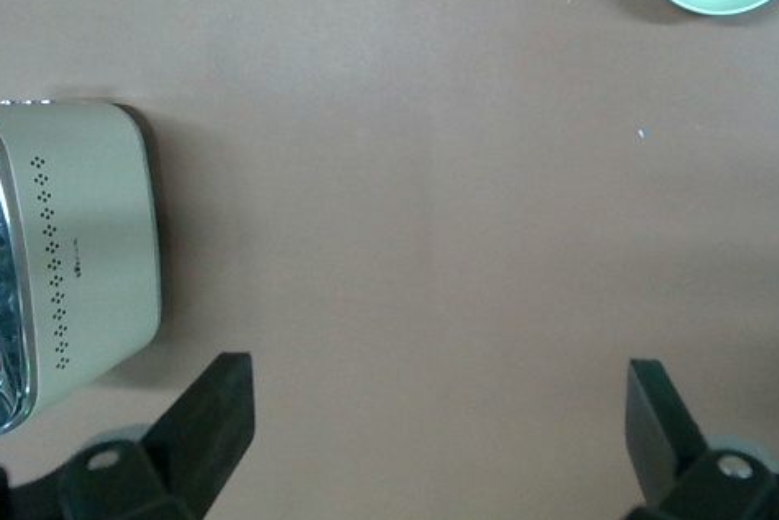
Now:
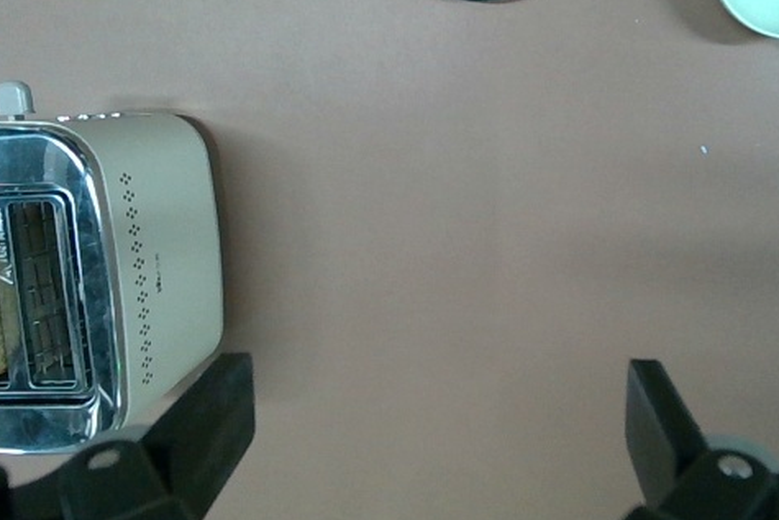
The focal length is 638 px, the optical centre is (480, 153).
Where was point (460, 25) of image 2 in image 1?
[390, 9]
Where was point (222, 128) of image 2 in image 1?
[159, 117]
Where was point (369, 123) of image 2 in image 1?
[302, 110]
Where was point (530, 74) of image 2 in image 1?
[461, 57]
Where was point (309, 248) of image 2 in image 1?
[245, 236]
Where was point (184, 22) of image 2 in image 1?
[120, 11]
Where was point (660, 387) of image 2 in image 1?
on the gripper
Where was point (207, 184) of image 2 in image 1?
[141, 172]
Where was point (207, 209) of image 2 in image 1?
[140, 196]
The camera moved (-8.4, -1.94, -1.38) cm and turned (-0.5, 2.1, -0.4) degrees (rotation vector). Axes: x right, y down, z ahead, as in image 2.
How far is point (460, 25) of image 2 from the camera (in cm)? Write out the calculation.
Match in image 1: (390, 9)
Lens distortion: small
Without the rotation = (390, 9) rotated by (0.5, -2.1, 0.4) degrees = (367, 2)
Shift in x = 367 - 460 = -93 px
Pixels from centre = 367 - 480 = -113 px
Depth = (focal length · move right - pixels from centre · move ahead) / shift = (638 · (-8.4) - (-113) · (-1.38)) / (-93) = (-5359.2 - 155.94) / (-93) = -5515.14 / (-93) = 59.3 cm
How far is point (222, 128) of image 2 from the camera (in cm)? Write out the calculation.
Match in image 1: (159, 117)
Lens distortion: small
Without the rotation = (159, 117) rotated by (0.5, -2.1, 0.4) degrees = (129, 108)
Shift in x = 129 - 222 = -93 px
Pixels from centre = 129 - 480 = -351 px
Depth = (focal length · move right - pixels from centre · move ahead) / shift = (638 · (-8.4) - (-351) · (-1.38)) / (-93) = (-5359.2 - 484.38) / (-93) = -5843.58 / (-93) = 62.8 cm
